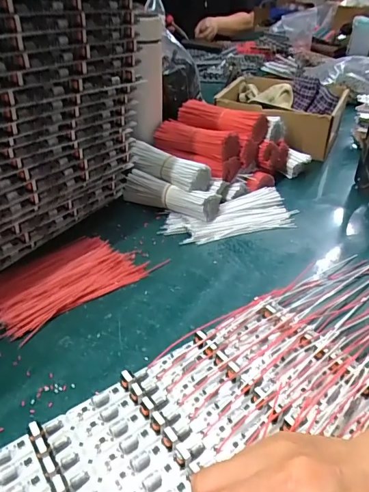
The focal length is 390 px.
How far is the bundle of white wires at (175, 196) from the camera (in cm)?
54.3
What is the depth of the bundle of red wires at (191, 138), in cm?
57.6
